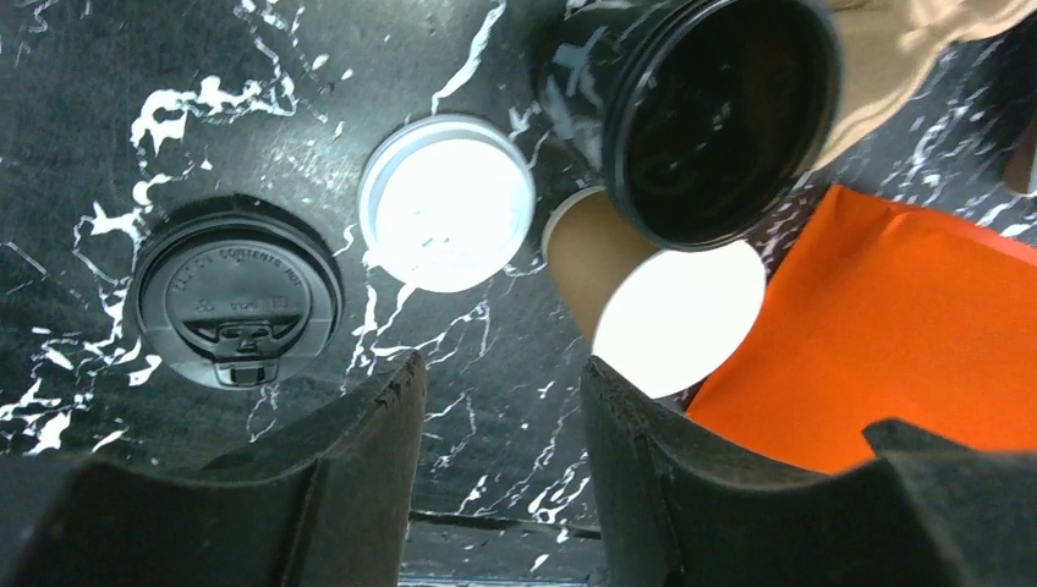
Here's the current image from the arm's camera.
Input: For someone standing opposite the camera and facing it, is the black lid located at column 239, row 290 to their right or left of the black cup located at column 689, row 86?
Output: right
Input: Is it accurate to tell a viewer of this photo that the black cup located at column 689, row 86 sits on the right side of the black lid located at column 239, row 290?
Output: yes
